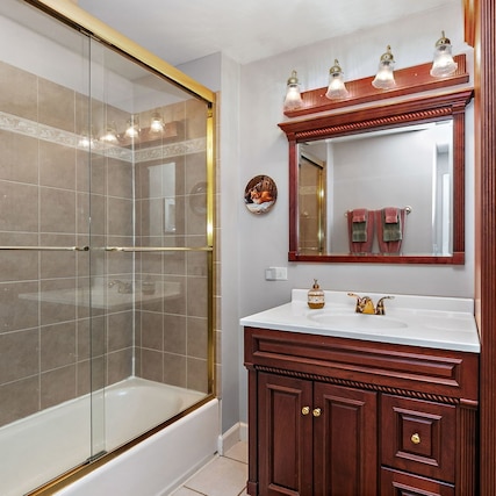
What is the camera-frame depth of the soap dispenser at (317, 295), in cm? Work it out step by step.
Edges: (315, 279), (315, 309)
True size across the view ≈ 16.9 cm
Size in pixels = 309 − 279 = 30 px
Focal length ≈ 350 px
Distance from the camera = focal length × true size / size in pixels = 350 × 16.9 / 30 = 197.2 cm
